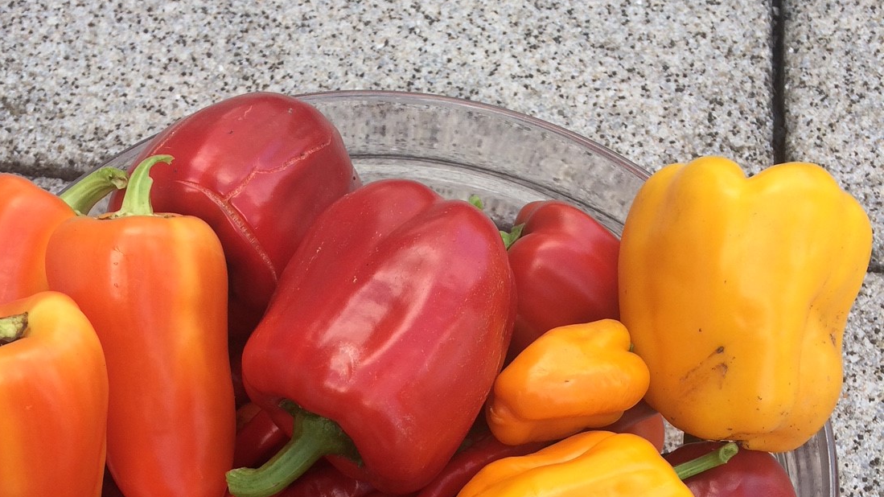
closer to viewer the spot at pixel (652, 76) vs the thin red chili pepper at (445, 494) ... The thin red chili pepper at (445, 494)
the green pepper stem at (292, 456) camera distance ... 0.506 m
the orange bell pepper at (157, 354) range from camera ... 0.506 m
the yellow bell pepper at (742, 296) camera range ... 0.506 m
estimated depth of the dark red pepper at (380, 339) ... 0.495 m
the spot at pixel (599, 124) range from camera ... 0.685 m
